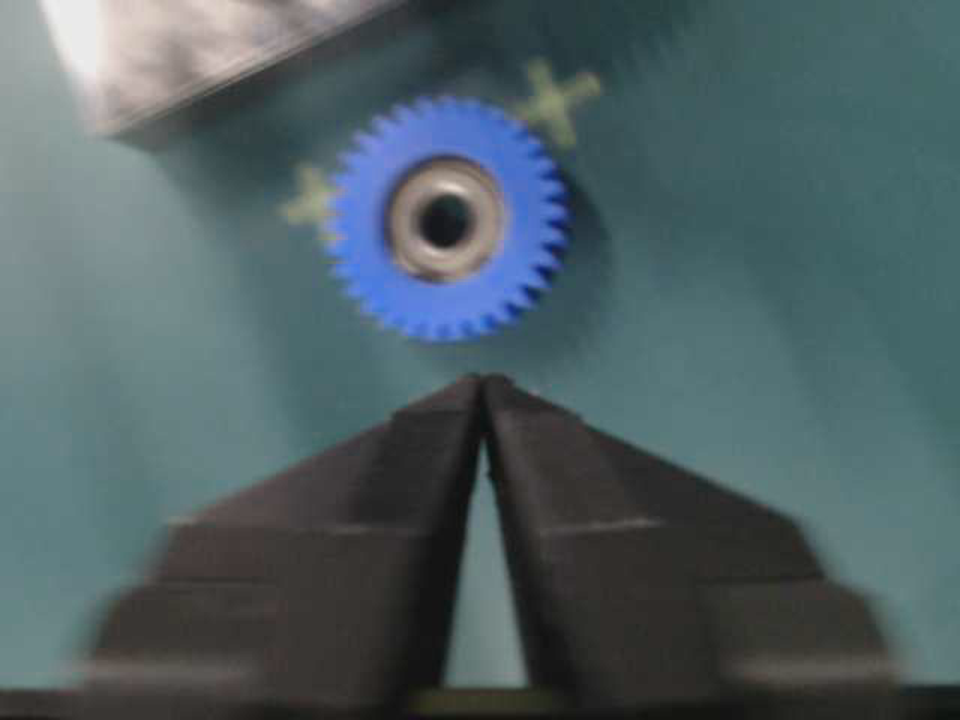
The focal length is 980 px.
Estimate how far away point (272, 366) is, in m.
0.279
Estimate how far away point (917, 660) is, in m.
0.246
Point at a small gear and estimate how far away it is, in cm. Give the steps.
Pixel: (447, 221)
Opposite edges: (430, 341), (468, 100)
Size in pixels = sqrt((468 - 430)**2 + (341 - 100)**2) = 244 px
Physical size ~ 6.3 cm
Depth = focal length * physical size / size in pixels = 980 * 6.3 / 244 = 25.3 cm
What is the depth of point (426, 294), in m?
0.251
